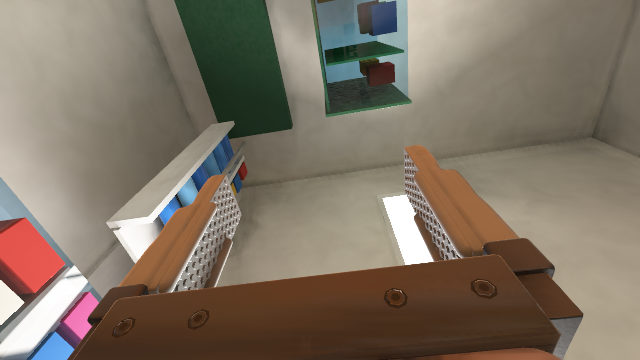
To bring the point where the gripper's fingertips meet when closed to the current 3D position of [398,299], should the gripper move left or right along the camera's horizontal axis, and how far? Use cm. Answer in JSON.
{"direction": "right", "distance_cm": 1.8}

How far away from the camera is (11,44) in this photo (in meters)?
1.788

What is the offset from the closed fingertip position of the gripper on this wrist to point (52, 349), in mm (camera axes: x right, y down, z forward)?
(-1001, 633, 886)

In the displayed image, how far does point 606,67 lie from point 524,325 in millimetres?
5232

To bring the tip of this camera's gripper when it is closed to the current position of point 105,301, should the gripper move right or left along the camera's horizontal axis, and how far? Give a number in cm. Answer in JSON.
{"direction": "left", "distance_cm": 6.2}

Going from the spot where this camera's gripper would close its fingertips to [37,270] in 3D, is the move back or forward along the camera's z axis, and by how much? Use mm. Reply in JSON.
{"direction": "forward", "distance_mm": 874}

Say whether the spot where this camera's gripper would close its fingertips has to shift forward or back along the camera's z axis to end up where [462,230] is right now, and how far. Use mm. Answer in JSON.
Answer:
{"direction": "back", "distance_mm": 68}

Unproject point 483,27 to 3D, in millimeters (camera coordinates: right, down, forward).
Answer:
(1957, -1825, 3320)

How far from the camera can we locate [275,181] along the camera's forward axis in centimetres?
437.7

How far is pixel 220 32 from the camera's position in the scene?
124.38 inches

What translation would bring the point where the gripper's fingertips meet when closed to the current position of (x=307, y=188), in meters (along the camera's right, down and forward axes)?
(-0.182, 0.123, 3.930)

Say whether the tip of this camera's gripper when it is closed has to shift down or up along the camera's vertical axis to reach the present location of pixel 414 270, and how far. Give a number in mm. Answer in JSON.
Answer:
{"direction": "down", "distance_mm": 19}

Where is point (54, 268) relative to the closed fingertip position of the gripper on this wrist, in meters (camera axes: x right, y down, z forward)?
(-1.038, 0.345, 0.933)

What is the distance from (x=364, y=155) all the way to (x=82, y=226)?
328.4cm

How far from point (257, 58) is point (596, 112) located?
461.0 cm

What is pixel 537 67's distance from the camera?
3.539m

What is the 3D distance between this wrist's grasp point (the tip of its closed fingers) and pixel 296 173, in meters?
4.169

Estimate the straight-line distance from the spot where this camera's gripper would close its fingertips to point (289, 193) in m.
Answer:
3.922

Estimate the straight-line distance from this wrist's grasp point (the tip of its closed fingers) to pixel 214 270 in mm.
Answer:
67

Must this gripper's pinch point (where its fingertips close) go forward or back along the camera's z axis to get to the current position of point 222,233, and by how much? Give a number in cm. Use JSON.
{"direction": "back", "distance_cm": 1.8}
